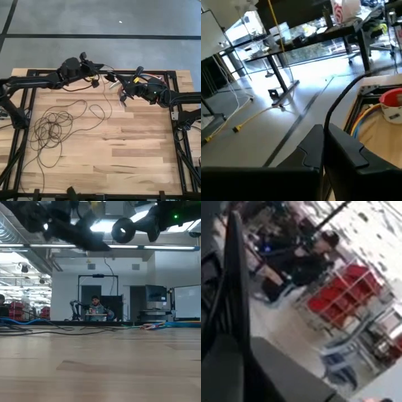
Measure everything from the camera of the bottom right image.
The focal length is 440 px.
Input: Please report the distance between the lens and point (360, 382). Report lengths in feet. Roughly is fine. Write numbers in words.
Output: fifteen feet
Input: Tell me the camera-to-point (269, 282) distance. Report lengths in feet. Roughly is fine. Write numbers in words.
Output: twelve feet
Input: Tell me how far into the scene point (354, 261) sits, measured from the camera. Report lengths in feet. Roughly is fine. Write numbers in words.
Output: sixteen feet
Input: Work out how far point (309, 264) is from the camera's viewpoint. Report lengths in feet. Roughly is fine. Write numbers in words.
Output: thirteen feet
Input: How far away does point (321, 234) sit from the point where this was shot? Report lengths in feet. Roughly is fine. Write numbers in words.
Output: twelve feet
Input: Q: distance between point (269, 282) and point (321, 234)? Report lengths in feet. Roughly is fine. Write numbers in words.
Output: two feet
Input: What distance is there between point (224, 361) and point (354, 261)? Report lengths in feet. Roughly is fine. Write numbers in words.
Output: sixteen feet
